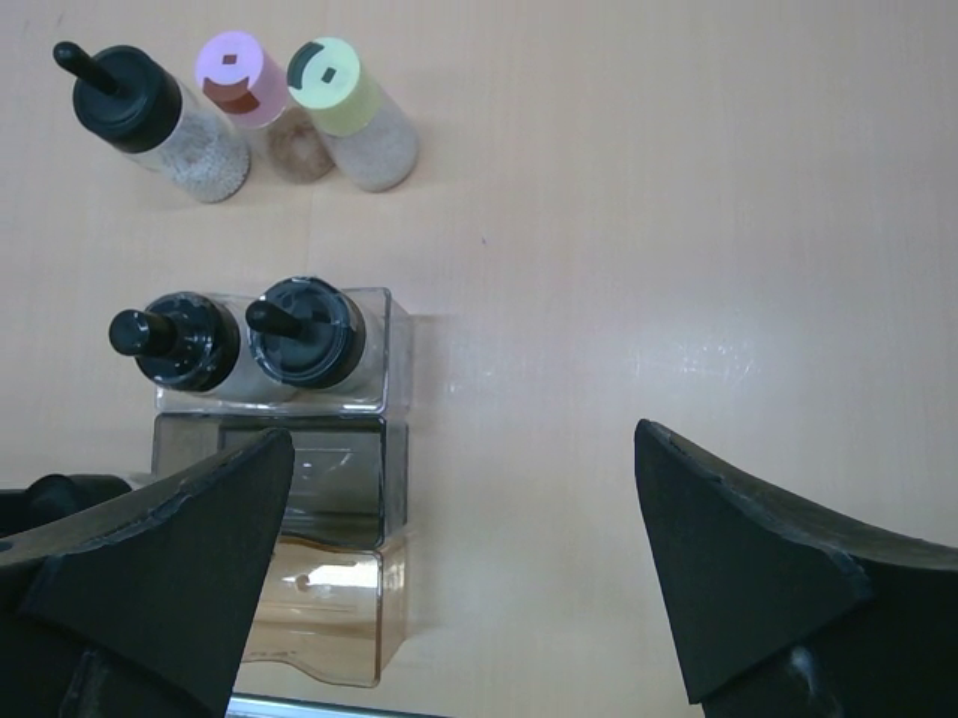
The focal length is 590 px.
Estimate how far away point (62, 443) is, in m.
0.469
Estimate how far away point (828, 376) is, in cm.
38.2
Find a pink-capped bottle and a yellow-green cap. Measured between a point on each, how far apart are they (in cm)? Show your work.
Pink-capped bottle: pixel (237, 75), depth: about 35.9 cm
Yellow-green cap: pixel (327, 78), depth: about 35.0 cm
Offset in the image plane: about 5.8 cm
Depth offset = 35.9 - 35.0 = 0.9 cm
Total distance = sqrt(offset in the image plane^2 + depth offset^2) = sqrt(5.8^2 + 0.9^2) = 5.9 cm
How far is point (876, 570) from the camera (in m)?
0.059
